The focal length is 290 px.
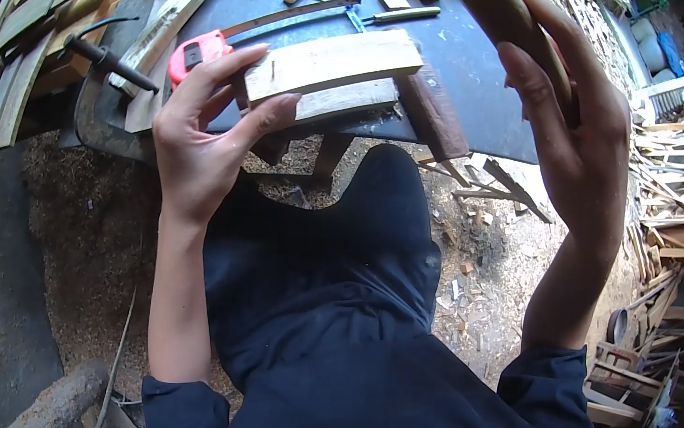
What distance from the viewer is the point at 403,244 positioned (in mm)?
478

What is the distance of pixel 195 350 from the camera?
0.26m

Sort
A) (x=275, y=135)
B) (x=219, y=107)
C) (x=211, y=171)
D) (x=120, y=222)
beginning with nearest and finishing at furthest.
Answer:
(x=211, y=171) < (x=219, y=107) < (x=275, y=135) < (x=120, y=222)

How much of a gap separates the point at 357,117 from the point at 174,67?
19.8cm

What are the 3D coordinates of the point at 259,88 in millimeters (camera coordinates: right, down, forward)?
(-58, -91, 187)

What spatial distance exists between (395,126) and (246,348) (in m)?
0.35

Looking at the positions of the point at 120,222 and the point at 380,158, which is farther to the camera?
the point at 120,222

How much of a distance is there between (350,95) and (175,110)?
0.545 ft

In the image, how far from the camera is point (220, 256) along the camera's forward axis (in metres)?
0.41

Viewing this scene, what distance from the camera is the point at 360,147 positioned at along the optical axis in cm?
101.3

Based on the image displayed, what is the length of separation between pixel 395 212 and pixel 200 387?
41.5 centimetres

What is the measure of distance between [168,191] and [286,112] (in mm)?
110

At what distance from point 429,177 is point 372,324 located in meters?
0.81

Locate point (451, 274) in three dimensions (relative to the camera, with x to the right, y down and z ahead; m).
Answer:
(0.443, 0.237, 1.088)

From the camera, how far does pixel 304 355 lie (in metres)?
0.35

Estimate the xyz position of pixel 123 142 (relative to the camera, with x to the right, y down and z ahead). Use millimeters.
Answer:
(-211, -75, 216)

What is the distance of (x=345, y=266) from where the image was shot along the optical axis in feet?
1.47

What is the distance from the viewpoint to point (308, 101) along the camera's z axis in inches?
10.27

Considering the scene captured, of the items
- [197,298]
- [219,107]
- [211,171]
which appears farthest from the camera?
[197,298]

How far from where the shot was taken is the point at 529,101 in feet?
0.40

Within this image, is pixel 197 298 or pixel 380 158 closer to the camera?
pixel 197 298

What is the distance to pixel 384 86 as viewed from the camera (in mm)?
275
